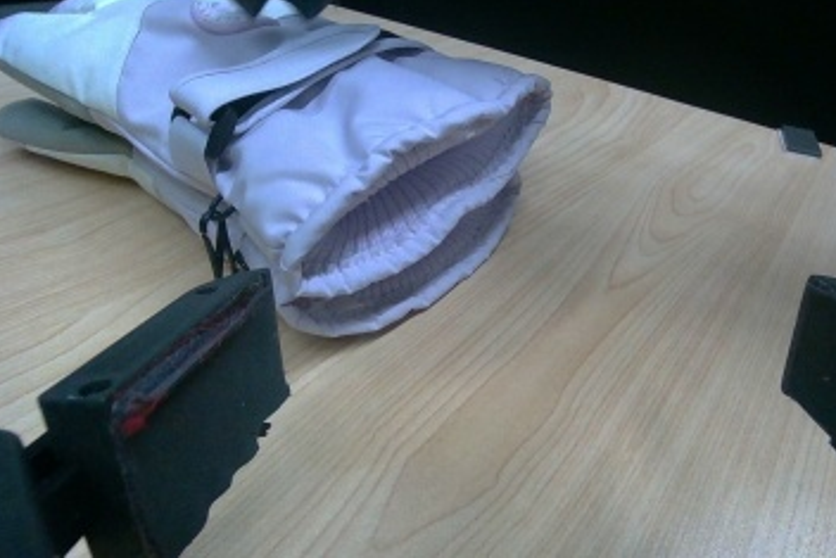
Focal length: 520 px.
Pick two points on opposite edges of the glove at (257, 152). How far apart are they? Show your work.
Physical size ≈ 21.4 cm
Edge pixels: (15, 78), (505, 229)
Apparent size = √((505 - 15)² + (229 - 78)²) = 513 px
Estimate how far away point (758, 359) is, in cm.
18.4
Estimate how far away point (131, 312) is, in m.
0.176
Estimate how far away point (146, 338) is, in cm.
6.4
